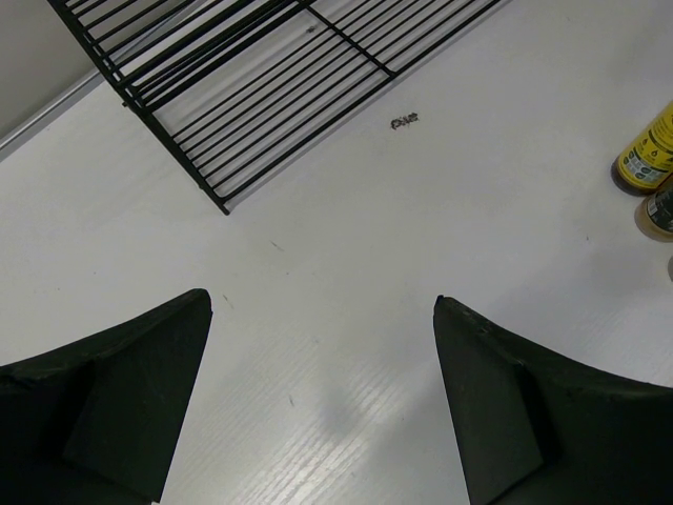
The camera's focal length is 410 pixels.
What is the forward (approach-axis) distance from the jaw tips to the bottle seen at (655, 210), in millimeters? 148mm.
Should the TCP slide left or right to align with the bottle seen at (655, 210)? Right.
